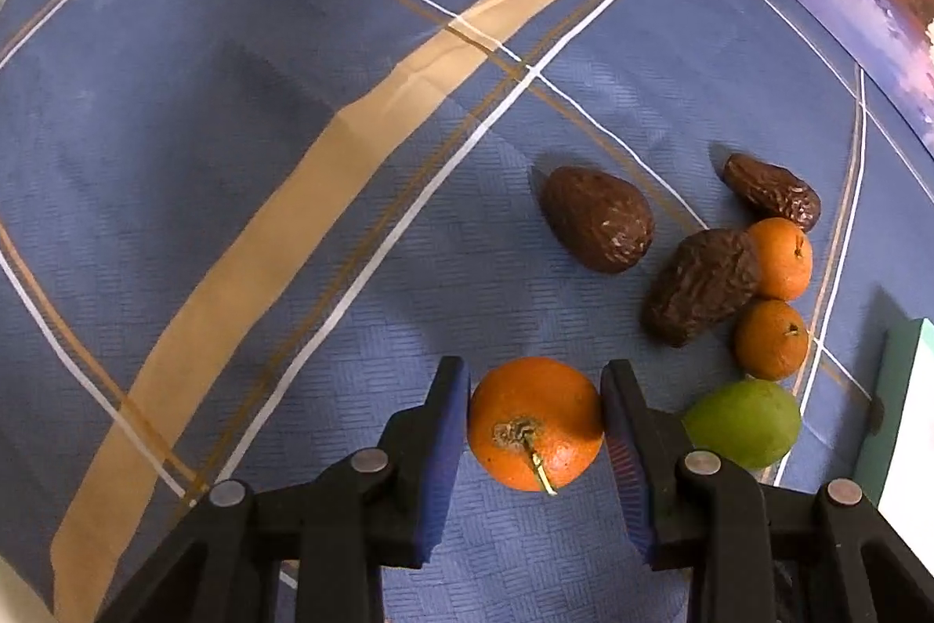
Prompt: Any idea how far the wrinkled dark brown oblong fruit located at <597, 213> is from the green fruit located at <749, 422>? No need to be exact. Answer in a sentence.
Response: I'd say 97 mm.

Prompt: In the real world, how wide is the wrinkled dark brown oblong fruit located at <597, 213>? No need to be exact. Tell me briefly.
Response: Around 45 mm, I'd say.

